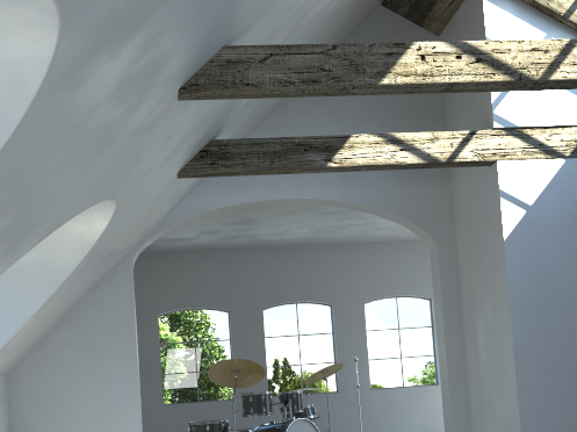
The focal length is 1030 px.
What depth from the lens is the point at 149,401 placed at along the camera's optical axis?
13.3 m

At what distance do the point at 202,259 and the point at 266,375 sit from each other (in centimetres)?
176

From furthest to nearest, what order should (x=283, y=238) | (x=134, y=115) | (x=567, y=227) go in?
(x=283, y=238), (x=567, y=227), (x=134, y=115)

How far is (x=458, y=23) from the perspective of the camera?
853 centimetres

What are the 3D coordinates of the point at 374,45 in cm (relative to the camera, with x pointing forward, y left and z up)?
(561, -46, 91)

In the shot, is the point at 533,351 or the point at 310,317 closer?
the point at 533,351

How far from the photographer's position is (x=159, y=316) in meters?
13.6

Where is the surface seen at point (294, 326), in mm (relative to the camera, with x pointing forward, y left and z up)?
(13825, -79, -1496)

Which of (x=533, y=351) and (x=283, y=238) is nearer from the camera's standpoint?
(x=533, y=351)

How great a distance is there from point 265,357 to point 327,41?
6.25 metres

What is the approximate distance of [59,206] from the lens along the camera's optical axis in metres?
5.32

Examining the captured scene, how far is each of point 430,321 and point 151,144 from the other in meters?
8.72

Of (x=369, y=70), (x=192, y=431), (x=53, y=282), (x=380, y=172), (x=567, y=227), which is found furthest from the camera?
(x=192, y=431)

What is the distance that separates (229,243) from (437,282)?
16.1 ft

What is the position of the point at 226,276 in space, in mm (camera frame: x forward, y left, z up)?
(13741, 816, -816)

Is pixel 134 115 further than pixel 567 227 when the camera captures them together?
No

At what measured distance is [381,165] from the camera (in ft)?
24.9

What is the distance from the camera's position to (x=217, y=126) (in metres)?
7.23

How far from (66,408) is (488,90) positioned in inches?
173

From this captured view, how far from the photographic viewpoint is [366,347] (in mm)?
13768

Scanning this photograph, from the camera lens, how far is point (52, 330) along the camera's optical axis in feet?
27.3

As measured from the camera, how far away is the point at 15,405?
8194mm

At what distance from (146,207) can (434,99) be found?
2.92 meters
